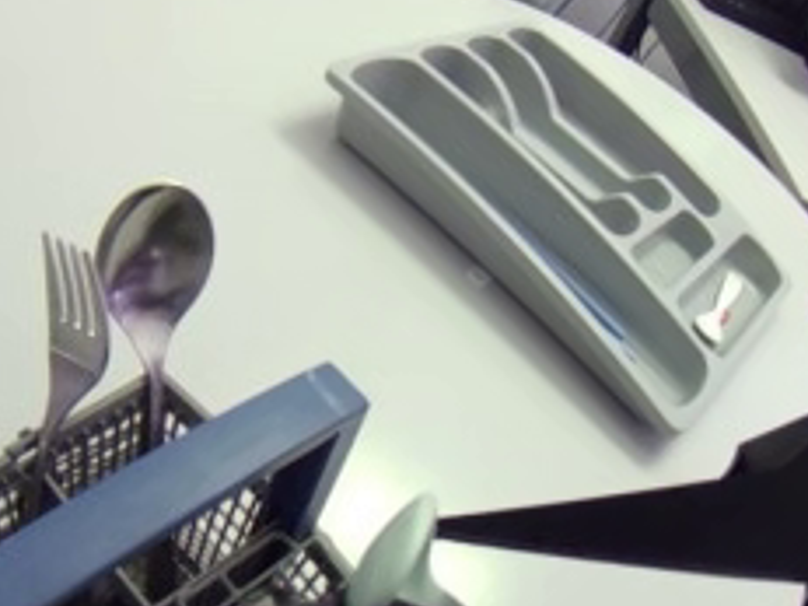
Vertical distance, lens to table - 14.4 in
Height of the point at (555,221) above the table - 1.1 in
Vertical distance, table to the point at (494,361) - 0.0 in
